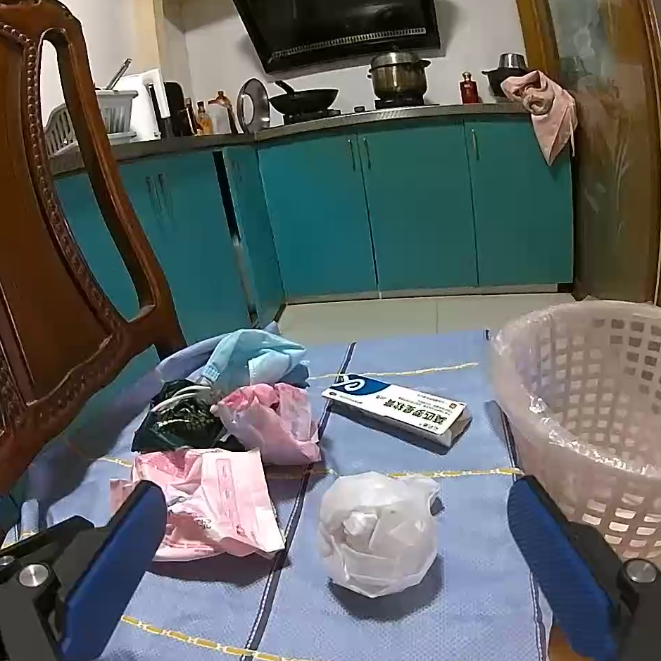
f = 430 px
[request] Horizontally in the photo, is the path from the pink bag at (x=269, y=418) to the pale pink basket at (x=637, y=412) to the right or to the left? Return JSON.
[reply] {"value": "right"}
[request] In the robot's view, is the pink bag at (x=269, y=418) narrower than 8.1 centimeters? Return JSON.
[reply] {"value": true}
